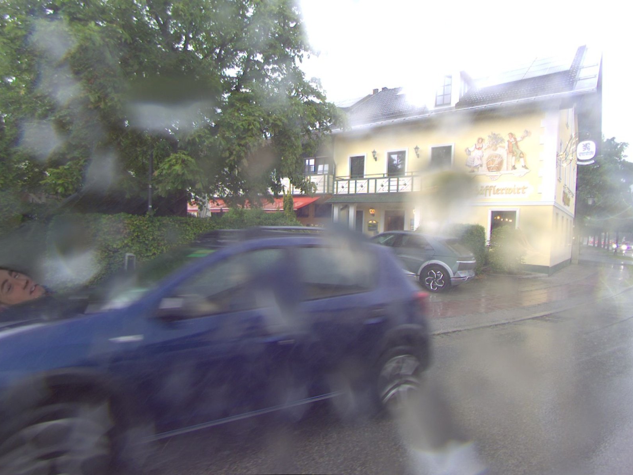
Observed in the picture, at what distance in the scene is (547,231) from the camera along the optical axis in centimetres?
1639

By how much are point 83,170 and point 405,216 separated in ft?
51.1

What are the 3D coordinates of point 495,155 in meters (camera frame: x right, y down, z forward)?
(7.81, -3.45, 17.49)

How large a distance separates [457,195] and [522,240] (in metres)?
3.54

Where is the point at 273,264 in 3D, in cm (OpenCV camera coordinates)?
(-33, 20, 293)

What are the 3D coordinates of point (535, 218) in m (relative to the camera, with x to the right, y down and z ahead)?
(9.01, -0.76, 16.64)

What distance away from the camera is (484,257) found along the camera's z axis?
16.0m

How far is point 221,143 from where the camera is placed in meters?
7.44

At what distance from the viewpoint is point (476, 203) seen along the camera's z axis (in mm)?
17955

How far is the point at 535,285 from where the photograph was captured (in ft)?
54.6

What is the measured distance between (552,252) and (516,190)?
3.70m

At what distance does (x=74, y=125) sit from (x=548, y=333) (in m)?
17.6

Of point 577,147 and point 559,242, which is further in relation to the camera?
point 559,242

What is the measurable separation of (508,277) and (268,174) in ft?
33.8

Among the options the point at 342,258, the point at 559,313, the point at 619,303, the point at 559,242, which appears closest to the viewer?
the point at 342,258

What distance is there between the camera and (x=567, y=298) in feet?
35.3

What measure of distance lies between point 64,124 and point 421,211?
52.1 ft

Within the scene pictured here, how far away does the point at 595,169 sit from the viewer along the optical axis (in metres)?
28.8

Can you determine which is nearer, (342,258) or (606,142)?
(342,258)

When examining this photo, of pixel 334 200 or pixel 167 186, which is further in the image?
pixel 334 200

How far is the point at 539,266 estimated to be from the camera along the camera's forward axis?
16545 millimetres

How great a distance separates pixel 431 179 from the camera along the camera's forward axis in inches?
698

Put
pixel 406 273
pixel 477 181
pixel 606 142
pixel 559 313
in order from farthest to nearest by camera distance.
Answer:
pixel 606 142 → pixel 477 181 → pixel 559 313 → pixel 406 273
